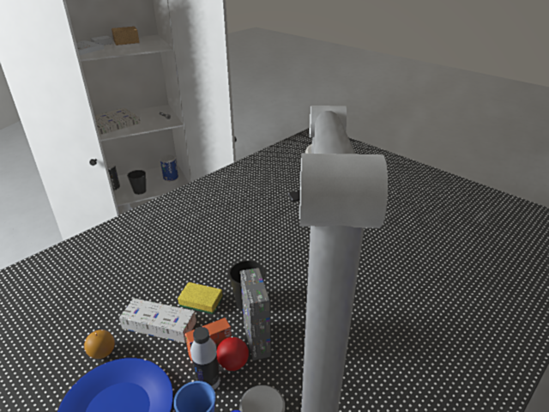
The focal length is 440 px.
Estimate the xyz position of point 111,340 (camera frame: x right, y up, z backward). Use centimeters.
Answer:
(-35.0, -28.8, -93.3)

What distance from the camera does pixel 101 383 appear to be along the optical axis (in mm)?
883

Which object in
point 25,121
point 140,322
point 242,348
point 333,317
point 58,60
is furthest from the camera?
point 25,121

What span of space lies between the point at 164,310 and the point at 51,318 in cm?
28.2

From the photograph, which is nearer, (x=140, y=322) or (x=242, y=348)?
(x=242, y=348)

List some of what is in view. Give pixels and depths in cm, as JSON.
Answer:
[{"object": "bottle", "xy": [205, 358], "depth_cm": 81.9}, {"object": "ball", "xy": [232, 354], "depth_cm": 87.9}, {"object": "box", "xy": [158, 319], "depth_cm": 98.3}]

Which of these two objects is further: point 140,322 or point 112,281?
point 112,281

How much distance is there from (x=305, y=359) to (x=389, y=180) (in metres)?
1.18

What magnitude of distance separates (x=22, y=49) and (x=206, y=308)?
1.09 m

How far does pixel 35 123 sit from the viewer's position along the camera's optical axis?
159.0 cm

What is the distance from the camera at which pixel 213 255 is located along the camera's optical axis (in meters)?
1.23

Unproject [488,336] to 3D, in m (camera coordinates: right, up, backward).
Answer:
(0.484, -0.294, -0.985)

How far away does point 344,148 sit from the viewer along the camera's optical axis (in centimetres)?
41.8

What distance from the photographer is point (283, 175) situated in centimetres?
159.9

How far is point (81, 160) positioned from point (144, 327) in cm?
91.1

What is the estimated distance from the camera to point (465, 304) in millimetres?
1065

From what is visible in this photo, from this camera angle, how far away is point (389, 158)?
1705 mm

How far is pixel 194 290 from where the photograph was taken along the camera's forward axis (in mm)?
1073
